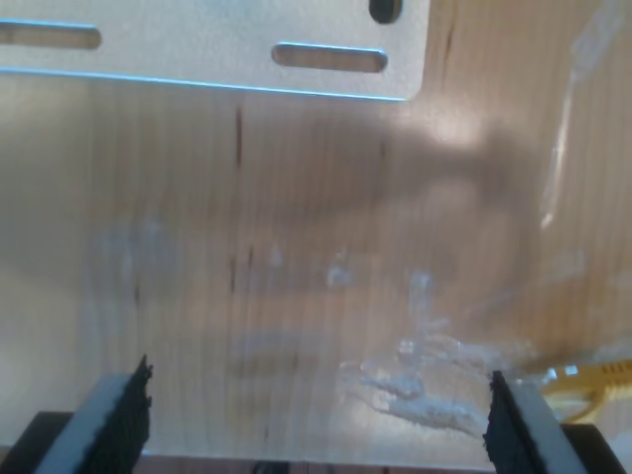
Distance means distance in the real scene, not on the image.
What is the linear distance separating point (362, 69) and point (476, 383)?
10.2 cm

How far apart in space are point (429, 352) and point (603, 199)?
70mm

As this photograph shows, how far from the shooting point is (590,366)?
188 millimetres

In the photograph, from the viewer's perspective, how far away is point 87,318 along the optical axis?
7.03 inches

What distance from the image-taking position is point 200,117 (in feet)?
0.561

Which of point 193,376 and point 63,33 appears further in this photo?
point 193,376

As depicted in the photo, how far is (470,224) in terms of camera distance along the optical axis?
18.1 cm

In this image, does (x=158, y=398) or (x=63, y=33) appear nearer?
(x=63, y=33)

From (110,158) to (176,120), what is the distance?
0.022 meters

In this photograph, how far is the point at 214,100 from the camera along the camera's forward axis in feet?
0.559

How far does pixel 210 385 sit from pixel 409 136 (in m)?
0.096

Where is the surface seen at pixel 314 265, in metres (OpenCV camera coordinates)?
(-0.003, 0.009, 0.180)

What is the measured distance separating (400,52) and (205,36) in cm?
5.3

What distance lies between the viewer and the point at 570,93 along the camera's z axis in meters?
0.177

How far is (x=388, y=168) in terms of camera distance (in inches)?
6.96

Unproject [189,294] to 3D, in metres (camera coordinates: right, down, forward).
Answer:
(-0.040, 0.018, 0.179)

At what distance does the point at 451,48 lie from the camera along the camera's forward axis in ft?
0.566

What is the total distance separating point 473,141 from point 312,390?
0.090 m

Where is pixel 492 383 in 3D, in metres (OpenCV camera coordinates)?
(0.053, 0.046, 0.189)

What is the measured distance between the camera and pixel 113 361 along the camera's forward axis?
0.594 feet

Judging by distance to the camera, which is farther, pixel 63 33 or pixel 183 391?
pixel 183 391
